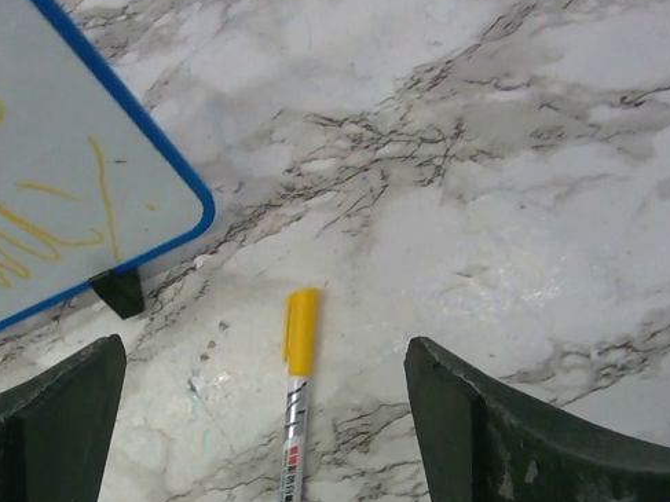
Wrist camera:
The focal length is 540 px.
In camera coordinates, the yellow cap near column 300, row 334 has a depth of 25.9 centimeters.
In this image, the yellow cap near column 300, row 334 sits on the gripper's right.
From the viewpoint of this photo, the whiteboard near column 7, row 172 is 21.5 centimeters away.
The side offset from the fingertips to the whiteboard works out to 10.5 centimeters left.
